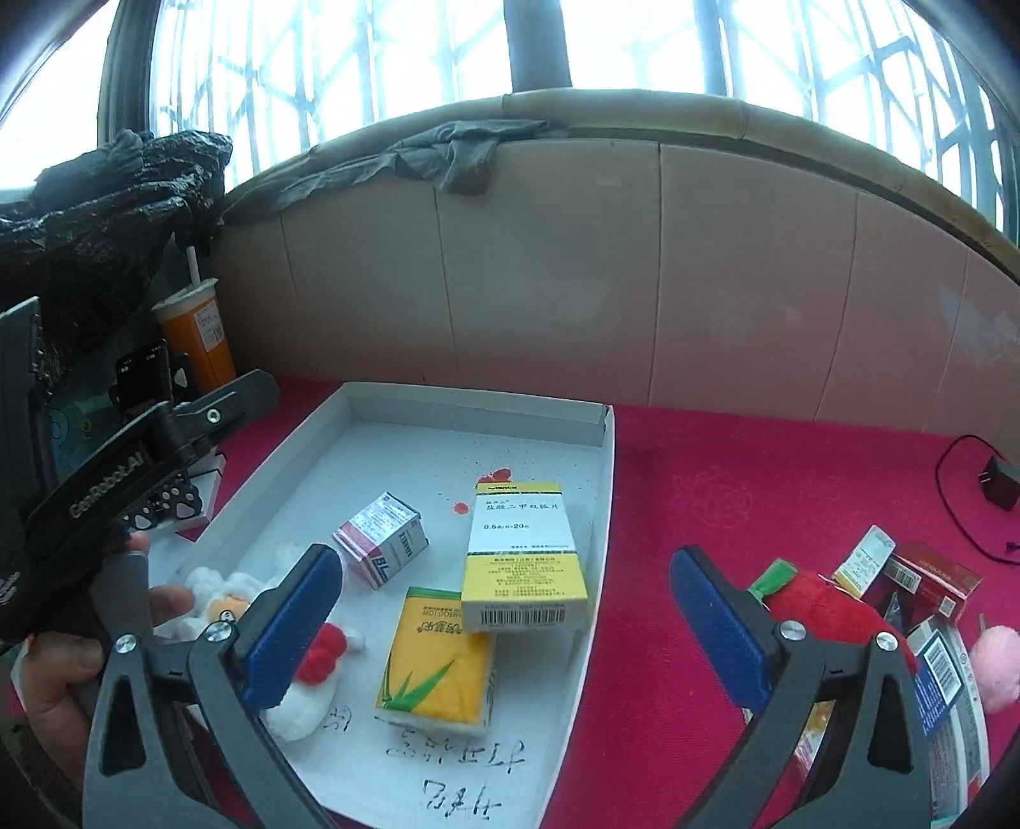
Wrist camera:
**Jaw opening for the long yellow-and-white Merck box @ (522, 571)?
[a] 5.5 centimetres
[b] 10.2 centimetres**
[a]

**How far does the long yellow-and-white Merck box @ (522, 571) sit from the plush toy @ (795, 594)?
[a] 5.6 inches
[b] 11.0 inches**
[a]

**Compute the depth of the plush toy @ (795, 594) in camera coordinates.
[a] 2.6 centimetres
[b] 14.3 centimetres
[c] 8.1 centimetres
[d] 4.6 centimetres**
[b]

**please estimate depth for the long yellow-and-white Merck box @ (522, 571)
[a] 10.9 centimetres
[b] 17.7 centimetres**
[b]

